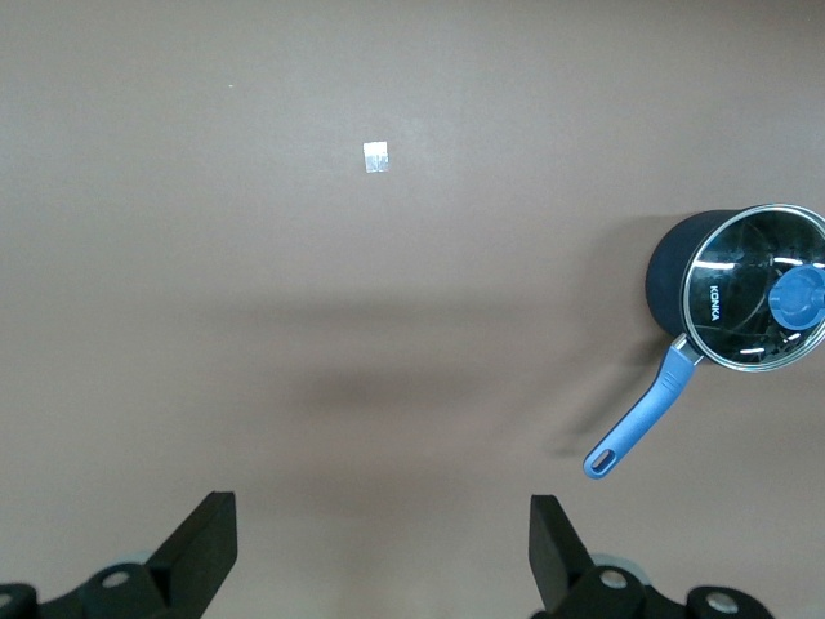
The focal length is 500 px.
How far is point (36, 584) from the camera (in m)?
0.612
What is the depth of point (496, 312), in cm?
57.2
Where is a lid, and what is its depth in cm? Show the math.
Position in the image: (740, 263)
Opposite edges: (754, 208), (754, 370)
Apparent span = 370 - 208 = 162 px
True span ≈ 16.6 cm
Distance from the camera = focal length × true span / apparent span = 500 × 16.6 / 162 = 51.2 cm
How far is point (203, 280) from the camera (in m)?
0.543
